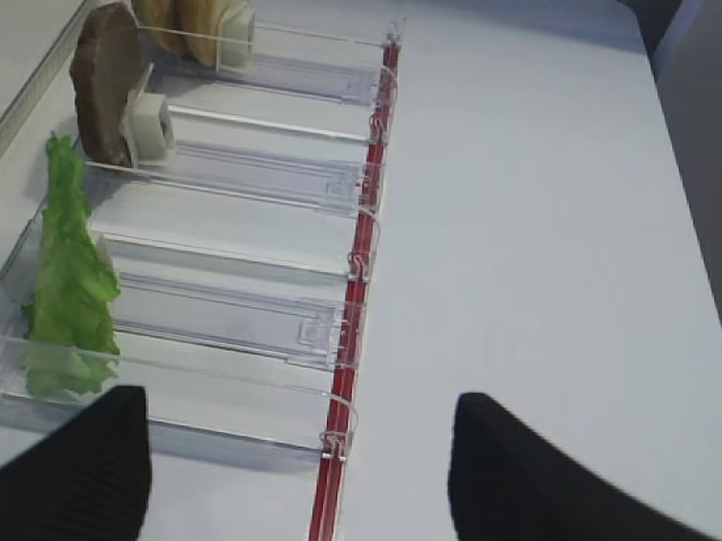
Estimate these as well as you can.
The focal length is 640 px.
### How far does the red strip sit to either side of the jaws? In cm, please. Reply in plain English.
Should be 1.1 cm right.

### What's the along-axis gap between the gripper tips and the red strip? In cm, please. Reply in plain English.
13.2 cm in the pointing direction.

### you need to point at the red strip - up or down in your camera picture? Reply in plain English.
Camera frame says down.

